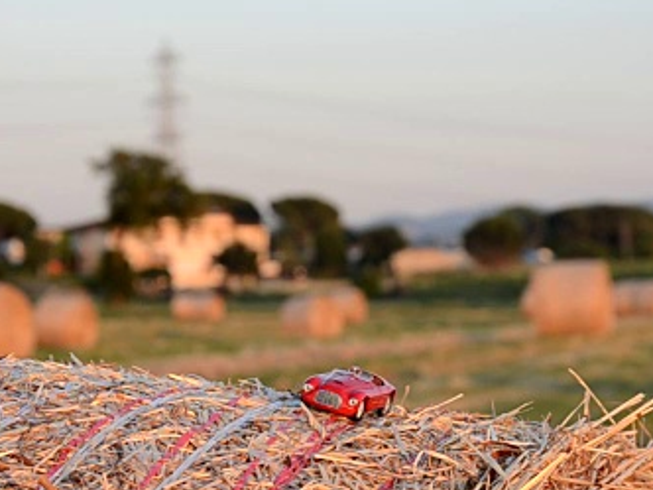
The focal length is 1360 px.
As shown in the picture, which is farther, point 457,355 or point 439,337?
point 439,337

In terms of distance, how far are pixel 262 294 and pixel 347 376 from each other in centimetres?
6897

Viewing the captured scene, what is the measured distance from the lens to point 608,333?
3445 cm

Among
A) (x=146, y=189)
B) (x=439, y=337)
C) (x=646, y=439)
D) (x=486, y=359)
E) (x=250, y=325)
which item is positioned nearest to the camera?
(x=646, y=439)

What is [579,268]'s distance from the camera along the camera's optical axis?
34.7 m

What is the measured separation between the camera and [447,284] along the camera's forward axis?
78.3 metres

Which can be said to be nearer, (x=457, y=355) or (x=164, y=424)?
(x=164, y=424)

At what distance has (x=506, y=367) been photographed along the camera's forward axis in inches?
1003

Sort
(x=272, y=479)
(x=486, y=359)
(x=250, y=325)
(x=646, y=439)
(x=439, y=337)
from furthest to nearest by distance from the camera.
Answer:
(x=250, y=325) → (x=439, y=337) → (x=486, y=359) → (x=646, y=439) → (x=272, y=479)

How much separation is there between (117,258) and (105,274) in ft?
2.84

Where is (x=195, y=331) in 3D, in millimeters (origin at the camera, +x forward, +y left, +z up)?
(37891, 3636, -2411)

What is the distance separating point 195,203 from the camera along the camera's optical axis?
252ft

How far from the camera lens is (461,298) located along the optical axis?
6939 centimetres

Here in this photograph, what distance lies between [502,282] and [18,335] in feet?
158

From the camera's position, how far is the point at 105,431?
350cm

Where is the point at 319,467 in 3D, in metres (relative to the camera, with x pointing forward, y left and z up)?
(3.54, 0.02, -0.58)

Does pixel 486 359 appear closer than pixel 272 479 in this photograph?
No

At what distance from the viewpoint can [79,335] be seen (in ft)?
109

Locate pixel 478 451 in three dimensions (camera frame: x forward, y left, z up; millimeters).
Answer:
(3767, -425, -576)

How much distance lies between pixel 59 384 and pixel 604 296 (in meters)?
31.5

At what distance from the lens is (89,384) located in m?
3.88

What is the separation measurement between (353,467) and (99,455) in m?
0.67

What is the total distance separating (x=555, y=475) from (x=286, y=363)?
23175mm
